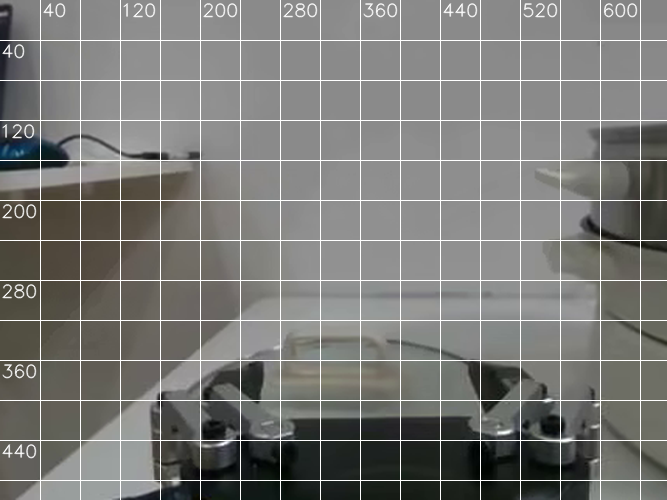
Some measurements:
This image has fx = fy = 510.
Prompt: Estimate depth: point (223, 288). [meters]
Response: 0.803

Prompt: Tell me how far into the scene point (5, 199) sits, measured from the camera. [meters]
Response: 0.510

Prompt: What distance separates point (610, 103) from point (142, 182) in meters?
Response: 0.675

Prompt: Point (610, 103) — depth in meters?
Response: 0.641

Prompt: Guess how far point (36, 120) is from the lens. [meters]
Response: 0.826

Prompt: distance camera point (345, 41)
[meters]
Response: 0.700

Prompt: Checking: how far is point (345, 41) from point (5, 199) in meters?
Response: 0.459

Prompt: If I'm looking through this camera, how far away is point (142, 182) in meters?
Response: 0.801

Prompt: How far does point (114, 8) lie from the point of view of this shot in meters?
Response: 0.765

